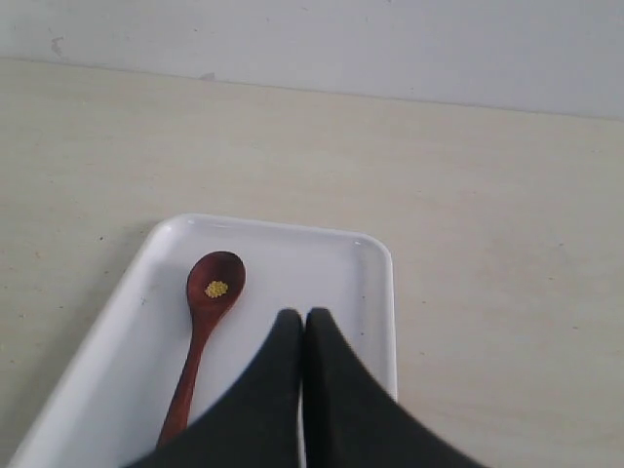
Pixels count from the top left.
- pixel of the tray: x=361, y=293
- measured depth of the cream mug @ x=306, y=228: not found
